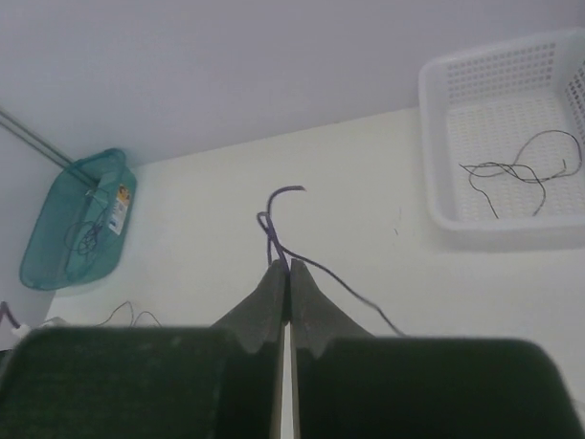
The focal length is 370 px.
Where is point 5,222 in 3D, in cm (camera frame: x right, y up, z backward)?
(-69.2, -0.7, -87.9)

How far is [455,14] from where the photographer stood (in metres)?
0.62

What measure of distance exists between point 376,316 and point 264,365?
23.41 inches

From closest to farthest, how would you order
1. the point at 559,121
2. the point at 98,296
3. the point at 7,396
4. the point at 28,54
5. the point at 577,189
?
the point at 7,396 → the point at 577,189 → the point at 559,121 → the point at 28,54 → the point at 98,296

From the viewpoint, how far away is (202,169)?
934 millimetres

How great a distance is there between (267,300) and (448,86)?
0.76 m

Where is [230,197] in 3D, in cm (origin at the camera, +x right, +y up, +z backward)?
(-14.2, 5.2, -85.0)

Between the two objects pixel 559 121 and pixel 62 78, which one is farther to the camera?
pixel 62 78

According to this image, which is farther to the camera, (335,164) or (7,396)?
(335,164)

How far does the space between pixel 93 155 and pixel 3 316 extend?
448 millimetres

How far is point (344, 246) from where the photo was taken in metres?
0.69

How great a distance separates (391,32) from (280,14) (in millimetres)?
198

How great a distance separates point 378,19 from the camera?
0.63 metres

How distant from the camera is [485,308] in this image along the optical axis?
0.56 metres

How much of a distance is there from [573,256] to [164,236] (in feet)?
2.58

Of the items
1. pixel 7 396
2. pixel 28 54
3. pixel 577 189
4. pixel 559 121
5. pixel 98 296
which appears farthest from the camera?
pixel 98 296

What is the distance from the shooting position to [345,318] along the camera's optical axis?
0.09 meters

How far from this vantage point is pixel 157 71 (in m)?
0.75

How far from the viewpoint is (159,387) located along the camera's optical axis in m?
0.03

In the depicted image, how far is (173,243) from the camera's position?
0.84 m

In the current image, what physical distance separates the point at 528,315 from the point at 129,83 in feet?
2.78

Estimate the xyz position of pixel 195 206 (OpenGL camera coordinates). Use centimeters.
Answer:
(-22.8, 3.3, -87.6)

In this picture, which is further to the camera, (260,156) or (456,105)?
(260,156)
